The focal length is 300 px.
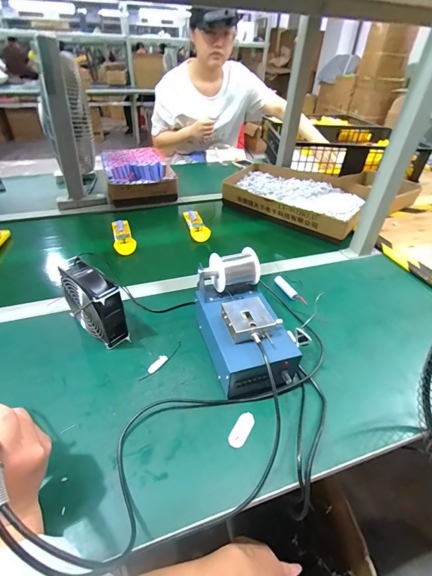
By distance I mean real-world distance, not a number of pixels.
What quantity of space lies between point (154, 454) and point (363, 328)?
1.432 ft

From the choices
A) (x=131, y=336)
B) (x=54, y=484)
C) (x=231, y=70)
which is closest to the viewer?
(x=54, y=484)

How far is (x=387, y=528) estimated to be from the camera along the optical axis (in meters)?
0.88

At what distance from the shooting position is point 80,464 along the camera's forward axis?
36.9 centimetres

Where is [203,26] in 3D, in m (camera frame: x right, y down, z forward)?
(-0.043, -0.877, 0.999)

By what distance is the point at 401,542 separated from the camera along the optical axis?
846mm

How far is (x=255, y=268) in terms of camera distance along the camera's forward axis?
20.22 inches

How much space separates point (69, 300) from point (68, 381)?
0.438ft

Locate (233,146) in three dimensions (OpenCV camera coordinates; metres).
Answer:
(0.084, -0.685, 1.439)

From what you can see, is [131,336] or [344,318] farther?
[344,318]

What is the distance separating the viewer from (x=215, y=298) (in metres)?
0.51

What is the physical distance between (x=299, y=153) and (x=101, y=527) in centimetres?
115.5

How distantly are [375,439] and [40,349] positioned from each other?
534mm

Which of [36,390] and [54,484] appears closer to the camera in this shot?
[54,484]

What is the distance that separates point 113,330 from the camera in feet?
1.67

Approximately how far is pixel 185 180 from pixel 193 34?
50.2 cm

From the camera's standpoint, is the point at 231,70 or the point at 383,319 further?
the point at 231,70

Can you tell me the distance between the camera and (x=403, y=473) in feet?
3.22

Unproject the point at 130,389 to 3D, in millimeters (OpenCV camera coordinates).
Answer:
(-130, 153, 452)

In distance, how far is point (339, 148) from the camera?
1.08m

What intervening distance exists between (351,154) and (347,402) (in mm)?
956

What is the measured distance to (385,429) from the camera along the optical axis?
0.42 meters

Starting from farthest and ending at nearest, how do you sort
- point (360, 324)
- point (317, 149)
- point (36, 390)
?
point (317, 149)
point (360, 324)
point (36, 390)
